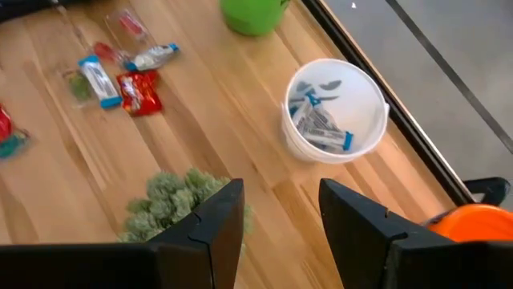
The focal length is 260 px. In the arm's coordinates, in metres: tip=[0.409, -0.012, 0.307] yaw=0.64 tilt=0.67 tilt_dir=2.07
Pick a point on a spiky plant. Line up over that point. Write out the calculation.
Spiky plant: pixel (172, 197)
Spot straight below the gripper: (245, 215)
Offset right in the picture ≈ -0.086 m
Offset up in the picture ≈ 0.014 m
Picture right, in the arm's axes = (cos(yaw), sin(yaw)) = (cos(0.64), sin(0.64)) = (0.802, 0.597)
Picture up, in the arm's axes = (-sin(yaw), cos(yaw)) = (-0.597, 0.802)
Move = offset right * picture right + offset up * picture up = -0.086 * (0.802, 0.597) + 0.014 * (-0.597, 0.802) = (-0.077, -0.040) m
New position = tip + move = (0.409, -0.012) + (-0.077, -0.040) = (0.332, -0.052) m
Distance to move = sqrt((-0.077)^2 + (-0.040)^2) = 0.087 m
Lined up already (within 0.02 m)? 0.087 >= 0.02, so no
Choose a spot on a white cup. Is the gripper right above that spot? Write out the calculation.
White cup: pixel (337, 108)
Spot straight below the gripper: (245, 215)
Offset right in the picture ≈ 0.152 m
Offset up in the picture ≈ 0.179 m
Picture right, in the arm's axes = (cos(yaw), sin(yaw)) = (cos(0.64), sin(0.64)) = (0.802, 0.597)
Picture up, in the arm's axes = (-sin(yaw), cos(yaw)) = (-0.597, 0.802)
Move = offset right * picture right + offset up * picture up = 0.152 * (0.802, 0.597) + 0.179 * (-0.597, 0.802) = (0.015, 0.234) m
New position = tip + move = (0.409, -0.012) + (0.015, 0.234) = (0.424, 0.222) m
Distance to move = sqrt(0.015^2 + 0.234^2) = 0.234 m
Lined up (within 0.02 m)? 0.234 >= 0.02, so no
